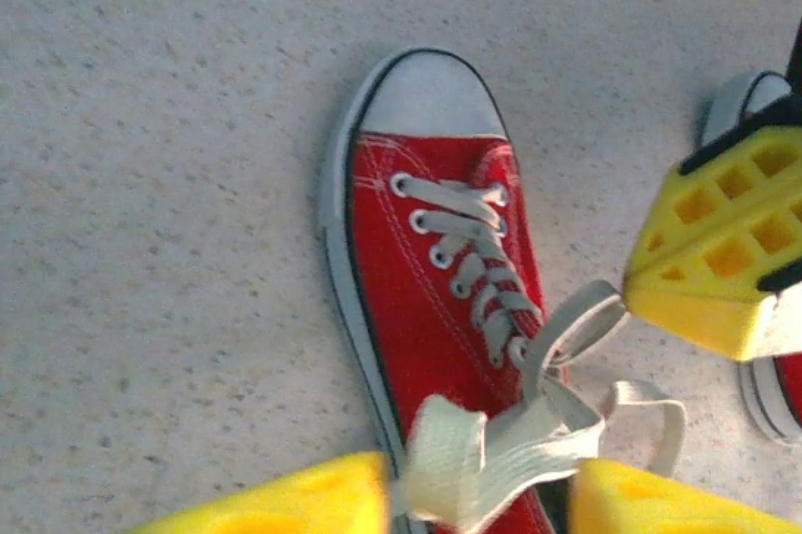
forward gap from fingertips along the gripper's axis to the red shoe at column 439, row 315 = 12cm
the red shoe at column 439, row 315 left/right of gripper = left
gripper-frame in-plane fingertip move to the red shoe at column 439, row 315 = left: 2cm; down: 4cm
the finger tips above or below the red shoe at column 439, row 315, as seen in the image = below
